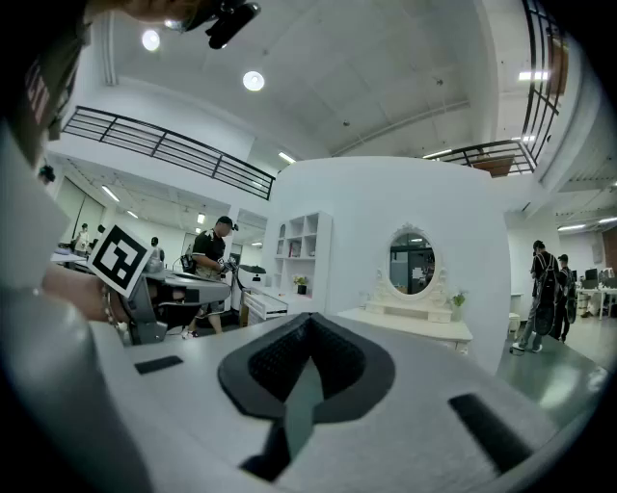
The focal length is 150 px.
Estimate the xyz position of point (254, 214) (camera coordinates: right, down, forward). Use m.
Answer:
(-1.423, -0.694, 3.561)

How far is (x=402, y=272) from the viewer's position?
48.19 inches

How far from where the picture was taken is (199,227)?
4.801 meters

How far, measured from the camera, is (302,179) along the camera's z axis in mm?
2904

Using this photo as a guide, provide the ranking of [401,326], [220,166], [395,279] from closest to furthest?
1. [401,326]
2. [395,279]
3. [220,166]

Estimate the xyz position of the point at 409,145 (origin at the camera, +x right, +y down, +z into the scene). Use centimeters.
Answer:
(355.6, -342.4, 402.4)

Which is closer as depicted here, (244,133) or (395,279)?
(395,279)

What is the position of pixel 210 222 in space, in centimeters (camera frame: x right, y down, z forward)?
(-338.0, -61.7, 433.0)

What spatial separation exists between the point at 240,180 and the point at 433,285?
13.817ft

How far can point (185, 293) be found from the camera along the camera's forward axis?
0.144 m

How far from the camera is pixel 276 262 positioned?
238.6cm

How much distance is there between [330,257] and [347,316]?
0.930m

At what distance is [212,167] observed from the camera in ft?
9.570

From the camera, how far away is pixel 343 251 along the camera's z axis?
1780 millimetres

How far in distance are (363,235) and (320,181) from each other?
4.449ft

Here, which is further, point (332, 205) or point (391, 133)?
point (391, 133)

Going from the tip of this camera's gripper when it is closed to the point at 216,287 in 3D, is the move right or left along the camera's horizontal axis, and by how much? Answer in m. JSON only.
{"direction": "left", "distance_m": 0.123}

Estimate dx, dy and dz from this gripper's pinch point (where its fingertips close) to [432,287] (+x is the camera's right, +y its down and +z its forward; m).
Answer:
(1.025, 0.335, 0.856)

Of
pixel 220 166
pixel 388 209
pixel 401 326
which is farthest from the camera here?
pixel 220 166

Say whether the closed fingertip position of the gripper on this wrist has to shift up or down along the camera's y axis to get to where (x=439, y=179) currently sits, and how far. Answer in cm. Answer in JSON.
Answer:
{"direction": "up", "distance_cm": 67.3}

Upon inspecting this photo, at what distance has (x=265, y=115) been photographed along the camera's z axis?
3.736 m

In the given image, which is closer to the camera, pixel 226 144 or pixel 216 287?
pixel 216 287

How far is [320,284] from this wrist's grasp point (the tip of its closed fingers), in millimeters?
1713

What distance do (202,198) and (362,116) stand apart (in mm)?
5338

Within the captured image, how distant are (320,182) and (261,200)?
1948 millimetres

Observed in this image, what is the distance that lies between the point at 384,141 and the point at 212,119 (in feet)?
18.781

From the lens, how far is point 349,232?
1778 millimetres
